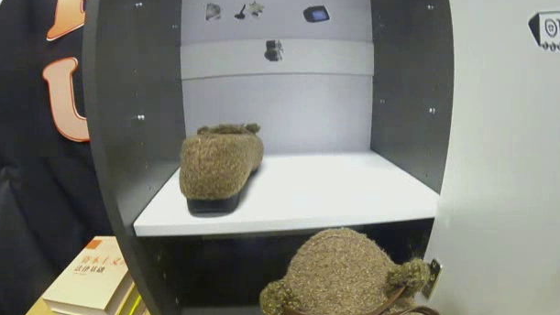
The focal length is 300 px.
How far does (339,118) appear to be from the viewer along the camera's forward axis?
21.11 inches

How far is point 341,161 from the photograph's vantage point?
473mm

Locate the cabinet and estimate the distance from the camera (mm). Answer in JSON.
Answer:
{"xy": [131, 138], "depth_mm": 295}

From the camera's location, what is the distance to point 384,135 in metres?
0.487

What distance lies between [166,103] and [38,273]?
31.34 inches

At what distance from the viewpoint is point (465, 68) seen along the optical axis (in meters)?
0.239

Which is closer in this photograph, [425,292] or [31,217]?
[425,292]

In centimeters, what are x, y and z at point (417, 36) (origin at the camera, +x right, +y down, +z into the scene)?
(17.7, -19.4, 34.1)

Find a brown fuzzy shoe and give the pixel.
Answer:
(352, 311)

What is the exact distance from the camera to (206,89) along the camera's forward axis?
50.3 centimetres

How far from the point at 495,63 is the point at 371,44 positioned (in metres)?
0.338

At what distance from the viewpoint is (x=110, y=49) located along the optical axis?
24.4cm

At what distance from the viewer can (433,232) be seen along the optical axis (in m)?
0.295

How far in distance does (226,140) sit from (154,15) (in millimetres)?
255

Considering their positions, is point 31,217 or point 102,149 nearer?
point 102,149

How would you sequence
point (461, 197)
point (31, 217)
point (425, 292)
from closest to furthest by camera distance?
point (461, 197) → point (425, 292) → point (31, 217)

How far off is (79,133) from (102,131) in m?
0.570

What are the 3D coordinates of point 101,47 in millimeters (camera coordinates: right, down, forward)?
(-164, -126, 227)

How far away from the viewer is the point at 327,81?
516 mm
